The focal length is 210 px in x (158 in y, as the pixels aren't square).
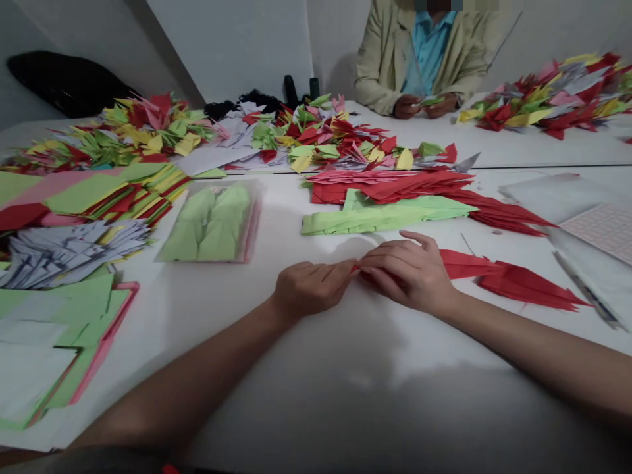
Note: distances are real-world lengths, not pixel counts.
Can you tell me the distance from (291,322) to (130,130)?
2.241ft

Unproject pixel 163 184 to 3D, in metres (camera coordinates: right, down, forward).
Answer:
(-0.348, -0.159, 0.480)

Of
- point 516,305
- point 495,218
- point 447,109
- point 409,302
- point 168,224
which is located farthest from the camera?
point 447,109

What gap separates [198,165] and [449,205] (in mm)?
596

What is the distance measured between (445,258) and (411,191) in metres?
0.154

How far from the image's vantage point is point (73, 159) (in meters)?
0.605

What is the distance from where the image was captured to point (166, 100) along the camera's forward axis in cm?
59.5

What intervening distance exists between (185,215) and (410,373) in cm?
46.4

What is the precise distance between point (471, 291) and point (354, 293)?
16.7 cm

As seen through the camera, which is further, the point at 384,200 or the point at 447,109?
the point at 447,109

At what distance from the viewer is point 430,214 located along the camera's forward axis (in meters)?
0.353

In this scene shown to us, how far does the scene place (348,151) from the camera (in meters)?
0.475

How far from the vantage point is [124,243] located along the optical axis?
1.269ft

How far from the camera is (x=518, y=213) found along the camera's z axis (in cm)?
34.6

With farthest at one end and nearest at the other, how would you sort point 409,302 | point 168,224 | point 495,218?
point 168,224 → point 495,218 → point 409,302

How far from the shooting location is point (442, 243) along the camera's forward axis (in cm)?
35.0

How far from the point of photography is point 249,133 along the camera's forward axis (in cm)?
59.1

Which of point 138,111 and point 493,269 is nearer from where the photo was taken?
point 493,269

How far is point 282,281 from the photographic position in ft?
0.817

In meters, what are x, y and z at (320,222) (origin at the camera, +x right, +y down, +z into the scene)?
(0.008, -0.035, 0.382)

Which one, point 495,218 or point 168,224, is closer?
point 495,218

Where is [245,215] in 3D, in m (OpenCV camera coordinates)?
(-0.129, -0.051, 0.382)

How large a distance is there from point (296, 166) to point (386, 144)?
0.741ft
